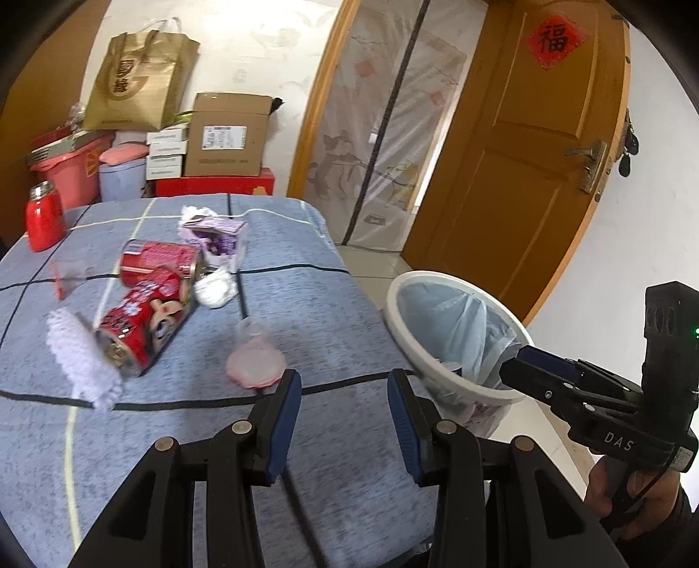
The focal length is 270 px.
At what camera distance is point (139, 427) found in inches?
4.96

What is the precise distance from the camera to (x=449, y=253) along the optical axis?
1.212m

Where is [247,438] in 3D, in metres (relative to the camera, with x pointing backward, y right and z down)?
(-0.071, -0.030, 0.040)

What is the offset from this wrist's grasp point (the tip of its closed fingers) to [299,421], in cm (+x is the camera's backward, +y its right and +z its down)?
(-4.1, -3.2, 4.5)

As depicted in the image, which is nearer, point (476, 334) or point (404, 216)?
point (476, 334)

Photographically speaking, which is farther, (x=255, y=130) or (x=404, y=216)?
(x=404, y=216)

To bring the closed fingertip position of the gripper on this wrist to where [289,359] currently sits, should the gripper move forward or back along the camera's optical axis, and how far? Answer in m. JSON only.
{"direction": "forward", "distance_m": 0.084}

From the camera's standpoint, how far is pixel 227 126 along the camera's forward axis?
1.964ft

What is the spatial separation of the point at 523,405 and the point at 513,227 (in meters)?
0.744

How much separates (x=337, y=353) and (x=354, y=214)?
52.89 inches

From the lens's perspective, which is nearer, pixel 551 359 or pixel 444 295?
pixel 551 359

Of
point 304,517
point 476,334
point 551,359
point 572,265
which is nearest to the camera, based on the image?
point 304,517

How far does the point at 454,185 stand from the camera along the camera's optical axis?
1.214 m

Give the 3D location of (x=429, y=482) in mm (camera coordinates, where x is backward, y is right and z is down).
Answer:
(-63, 24, 51)

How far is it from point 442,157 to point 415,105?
13.30 inches

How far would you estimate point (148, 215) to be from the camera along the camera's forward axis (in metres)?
0.339

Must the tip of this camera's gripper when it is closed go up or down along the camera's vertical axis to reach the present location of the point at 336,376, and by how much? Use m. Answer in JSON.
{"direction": "down", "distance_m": 0.022}

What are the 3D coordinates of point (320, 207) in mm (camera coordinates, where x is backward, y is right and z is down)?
(-1362, -136, -522)

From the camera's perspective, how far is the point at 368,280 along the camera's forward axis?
1384mm

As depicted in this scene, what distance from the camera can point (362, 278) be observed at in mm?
1387

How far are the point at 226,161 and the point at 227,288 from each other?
66.5 centimetres

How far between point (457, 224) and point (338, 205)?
2.079 feet

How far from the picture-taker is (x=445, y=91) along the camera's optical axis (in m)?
1.051

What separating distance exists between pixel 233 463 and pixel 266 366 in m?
0.147

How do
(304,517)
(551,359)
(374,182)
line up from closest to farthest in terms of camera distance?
(304,517), (551,359), (374,182)

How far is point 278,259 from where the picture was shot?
1.056 ft

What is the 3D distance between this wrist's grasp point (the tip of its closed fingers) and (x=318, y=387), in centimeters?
7.7
